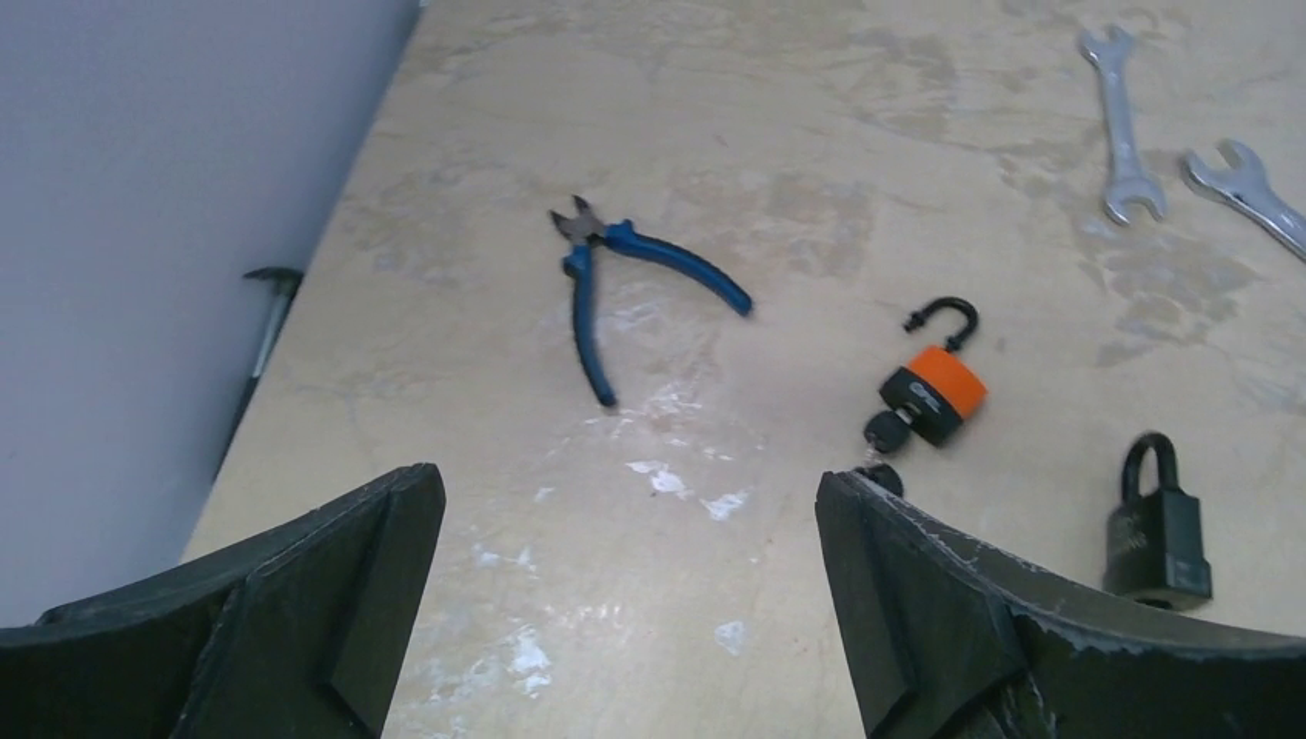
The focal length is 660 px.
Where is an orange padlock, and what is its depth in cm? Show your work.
Pixel: (932, 393)
Edges: (899, 368), (982, 399)
Span in pixels = √((982 - 899)² + (399 - 368)²) = 89 px
Actual span ≈ 4.9 cm
Distance from the camera = focal length · actual span / span in pixels = 660 · 4.9 / 89 = 36.3 cm
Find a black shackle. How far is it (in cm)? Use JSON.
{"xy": [944, 300], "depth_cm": 40.7}
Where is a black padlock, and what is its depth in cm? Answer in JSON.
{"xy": [1158, 570], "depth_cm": 29.0}
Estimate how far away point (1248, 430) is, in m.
0.36
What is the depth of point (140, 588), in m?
0.08
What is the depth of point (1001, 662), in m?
0.07
